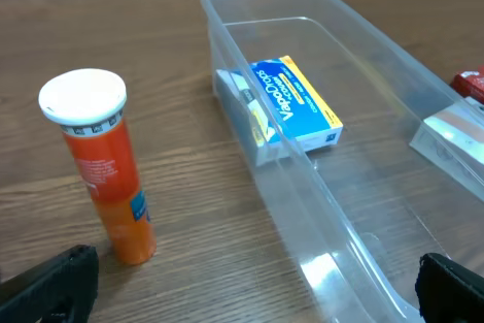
> distance from fingertips to the container at pixel <82, 98>? Reply in plain English.
The straight-line distance between the gripper tips and the container at pixel <82, 98> is 9.7 cm.
